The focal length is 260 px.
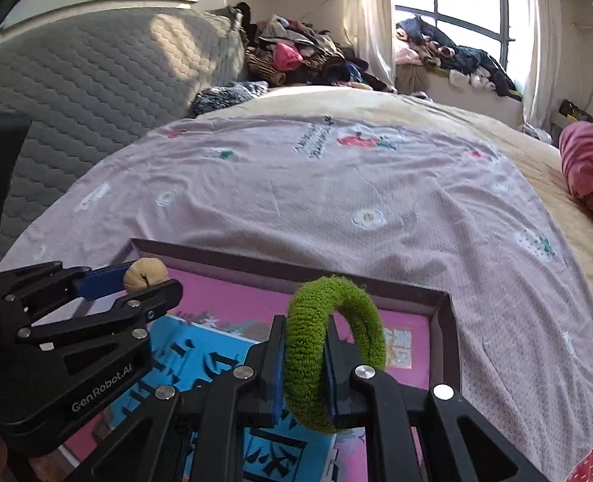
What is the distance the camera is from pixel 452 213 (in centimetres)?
26.2

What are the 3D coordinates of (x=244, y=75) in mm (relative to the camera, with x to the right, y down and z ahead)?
(-304, -952, 1230)

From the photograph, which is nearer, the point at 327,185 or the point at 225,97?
the point at 327,185

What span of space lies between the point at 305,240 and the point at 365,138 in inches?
12.94

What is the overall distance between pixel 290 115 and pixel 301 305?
60.4 cm

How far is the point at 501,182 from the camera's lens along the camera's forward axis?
1.115ft

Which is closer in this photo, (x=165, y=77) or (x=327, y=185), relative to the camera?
(x=327, y=185)

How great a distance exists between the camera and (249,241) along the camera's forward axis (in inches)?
9.65

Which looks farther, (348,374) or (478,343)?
(478,343)

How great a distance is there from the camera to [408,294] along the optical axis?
0.176 m

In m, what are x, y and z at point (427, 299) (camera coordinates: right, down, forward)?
(0.099, 0.043, 0.171)

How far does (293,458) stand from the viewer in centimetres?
11.4

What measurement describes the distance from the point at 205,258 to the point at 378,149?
35.4 centimetres

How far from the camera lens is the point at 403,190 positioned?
304 millimetres

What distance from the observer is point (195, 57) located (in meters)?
0.847

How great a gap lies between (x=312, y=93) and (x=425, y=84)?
1539 millimetres

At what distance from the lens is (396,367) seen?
6.01 inches

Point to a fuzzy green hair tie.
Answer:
(307,354)
